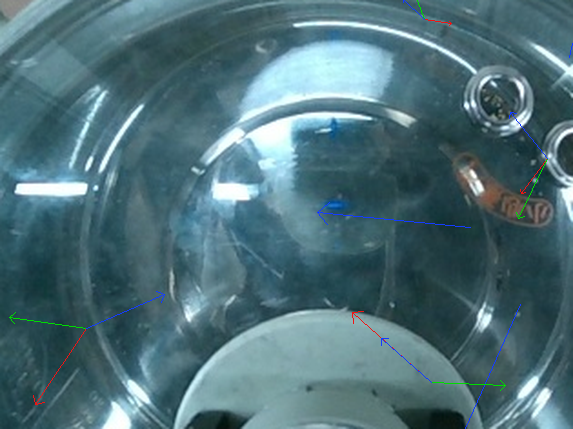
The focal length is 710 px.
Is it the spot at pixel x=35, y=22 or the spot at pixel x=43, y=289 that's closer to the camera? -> spot at pixel x=35, y=22
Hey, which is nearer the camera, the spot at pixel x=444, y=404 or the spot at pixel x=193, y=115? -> spot at pixel x=444, y=404
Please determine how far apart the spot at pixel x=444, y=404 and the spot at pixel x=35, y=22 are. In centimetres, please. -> 13.2
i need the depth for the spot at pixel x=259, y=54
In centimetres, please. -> 22.1
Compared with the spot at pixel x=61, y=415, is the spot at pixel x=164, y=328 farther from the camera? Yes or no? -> yes
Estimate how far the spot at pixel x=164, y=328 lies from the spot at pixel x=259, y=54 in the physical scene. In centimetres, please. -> 11.3
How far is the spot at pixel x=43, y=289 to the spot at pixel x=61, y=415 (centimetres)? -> 4.2
